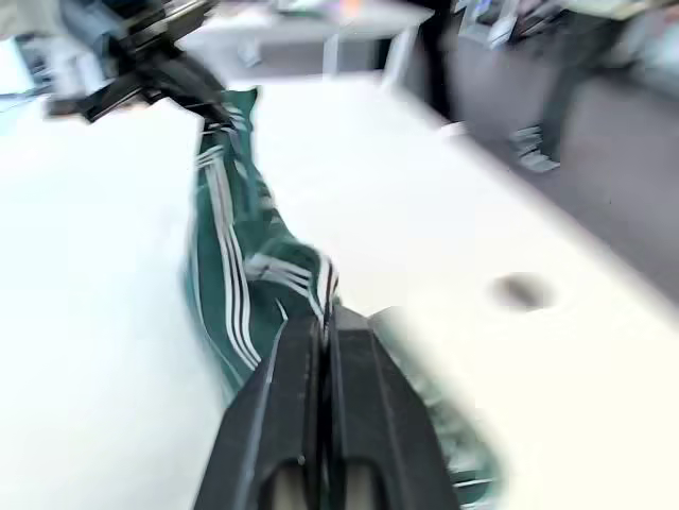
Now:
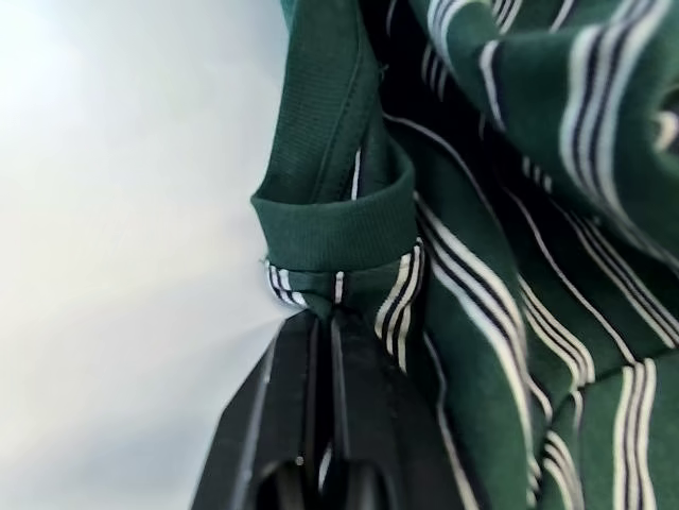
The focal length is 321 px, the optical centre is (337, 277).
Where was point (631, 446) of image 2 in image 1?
out of view
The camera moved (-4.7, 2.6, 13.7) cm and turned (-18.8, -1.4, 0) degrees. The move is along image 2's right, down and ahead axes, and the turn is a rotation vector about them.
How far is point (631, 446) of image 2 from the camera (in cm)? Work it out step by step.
Same point in image 1: out of view, so can't triangulate
Depth by eye: about 9.5 cm
